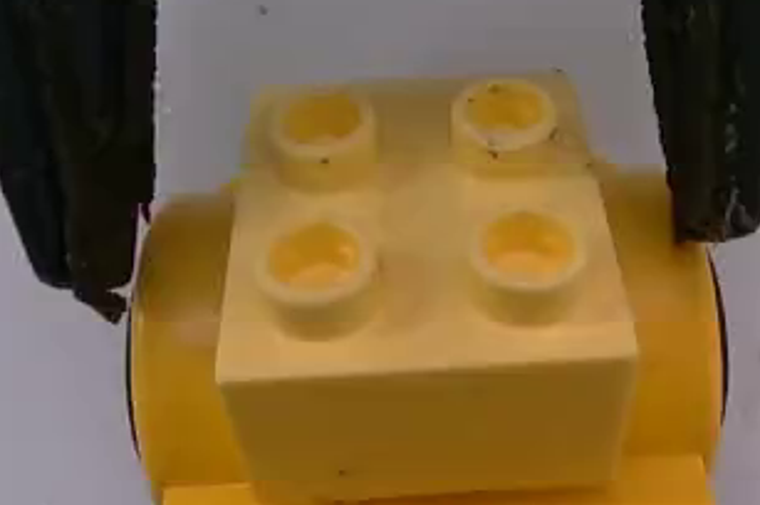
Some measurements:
The block at 429,328 is roughly 1.3 in across.
Judging by eye, the block at 429,328 is 3.1 in from the camera.
